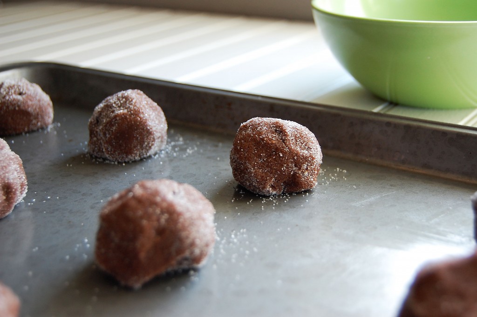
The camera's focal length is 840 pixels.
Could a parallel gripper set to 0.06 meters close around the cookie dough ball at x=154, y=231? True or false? True.
